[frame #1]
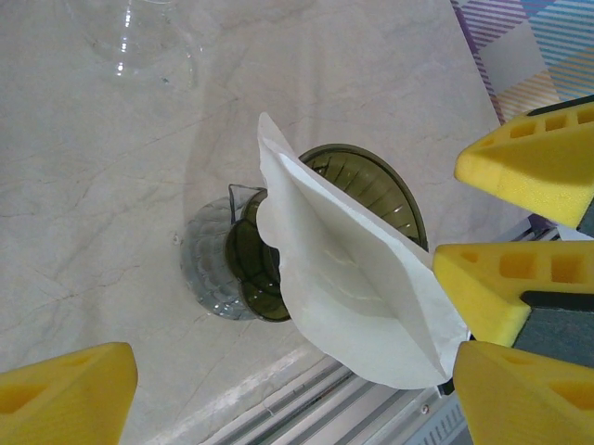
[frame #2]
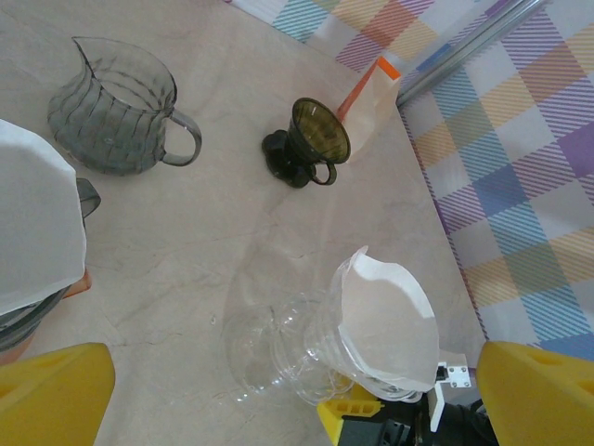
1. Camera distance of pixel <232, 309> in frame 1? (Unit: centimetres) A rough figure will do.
30cm
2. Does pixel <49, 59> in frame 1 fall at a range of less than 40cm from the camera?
yes
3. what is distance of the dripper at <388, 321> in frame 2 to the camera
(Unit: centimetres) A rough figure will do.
27cm
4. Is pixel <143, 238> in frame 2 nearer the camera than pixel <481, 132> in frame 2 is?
yes
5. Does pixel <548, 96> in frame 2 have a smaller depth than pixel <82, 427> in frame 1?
no
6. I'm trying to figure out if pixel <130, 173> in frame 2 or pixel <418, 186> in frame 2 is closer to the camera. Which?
pixel <130, 173> in frame 2
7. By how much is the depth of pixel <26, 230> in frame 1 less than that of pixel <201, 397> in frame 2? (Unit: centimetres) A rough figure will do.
7cm
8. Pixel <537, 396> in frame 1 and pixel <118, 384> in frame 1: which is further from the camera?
pixel <118, 384> in frame 1
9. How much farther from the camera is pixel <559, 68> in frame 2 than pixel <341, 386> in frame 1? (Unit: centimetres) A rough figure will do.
34cm
